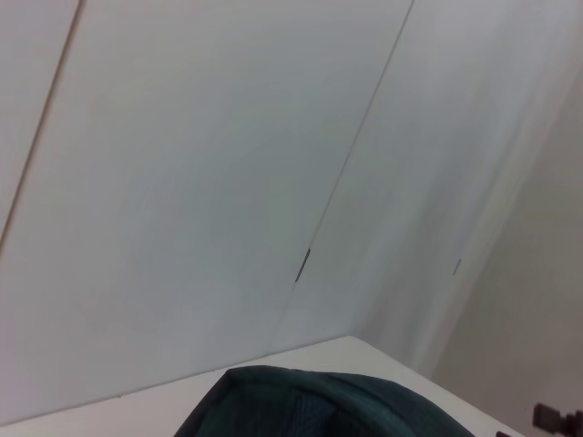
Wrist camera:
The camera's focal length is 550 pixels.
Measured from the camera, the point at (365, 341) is 93.3 centimeters away.
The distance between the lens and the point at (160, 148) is 38.5 centimeters.
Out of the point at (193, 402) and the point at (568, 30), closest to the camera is the point at (193, 402).
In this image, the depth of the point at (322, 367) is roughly 69.7 centimeters.
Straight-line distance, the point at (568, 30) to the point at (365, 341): 78.4 centimeters.
